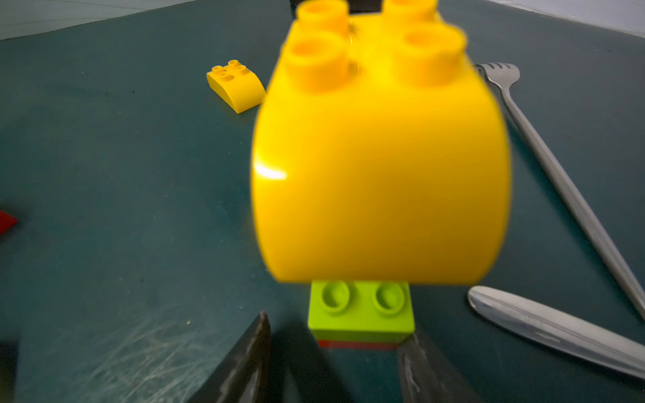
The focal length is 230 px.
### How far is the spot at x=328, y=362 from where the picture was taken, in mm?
92 mm

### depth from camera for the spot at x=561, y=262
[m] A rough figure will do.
0.11 m

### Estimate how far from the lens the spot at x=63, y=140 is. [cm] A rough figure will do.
19 cm

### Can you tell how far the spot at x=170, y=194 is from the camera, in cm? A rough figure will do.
15 cm

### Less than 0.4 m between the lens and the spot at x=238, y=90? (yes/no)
Yes

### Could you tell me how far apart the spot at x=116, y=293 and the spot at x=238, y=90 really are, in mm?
163 mm

